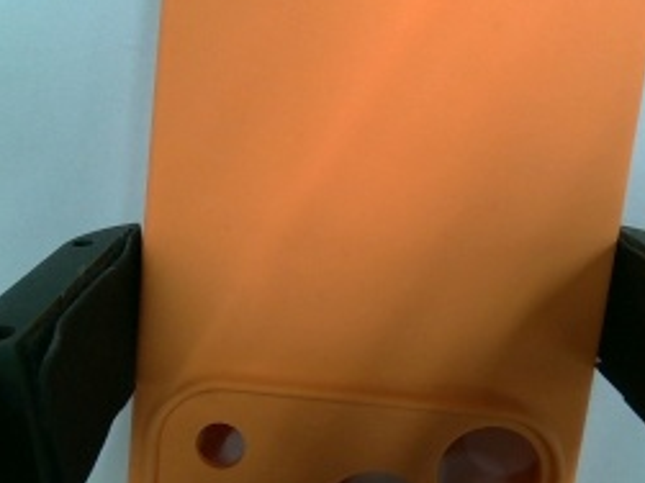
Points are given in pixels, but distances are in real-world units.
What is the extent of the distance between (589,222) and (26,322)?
7.5 cm

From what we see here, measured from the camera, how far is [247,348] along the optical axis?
82 millimetres

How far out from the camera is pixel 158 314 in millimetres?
83

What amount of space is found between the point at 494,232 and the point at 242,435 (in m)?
0.048

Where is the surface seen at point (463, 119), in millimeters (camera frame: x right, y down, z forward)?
(20, -17, 79)

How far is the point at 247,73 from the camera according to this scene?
7.9 centimetres

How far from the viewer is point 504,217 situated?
8.0 cm

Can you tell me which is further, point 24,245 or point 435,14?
point 24,245

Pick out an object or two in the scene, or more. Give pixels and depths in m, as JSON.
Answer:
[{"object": "orange phone case", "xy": [394, 206], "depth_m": 0.080}]

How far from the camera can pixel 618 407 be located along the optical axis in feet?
0.335

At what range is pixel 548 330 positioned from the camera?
81 mm

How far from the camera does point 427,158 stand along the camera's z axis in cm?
8.0

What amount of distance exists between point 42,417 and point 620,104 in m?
0.086

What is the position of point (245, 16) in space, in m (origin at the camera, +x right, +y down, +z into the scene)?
(-0.011, -0.031, 0.079)

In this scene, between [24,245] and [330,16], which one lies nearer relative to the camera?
[330,16]

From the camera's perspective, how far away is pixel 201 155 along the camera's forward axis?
0.081 metres

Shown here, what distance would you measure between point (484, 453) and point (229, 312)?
44mm
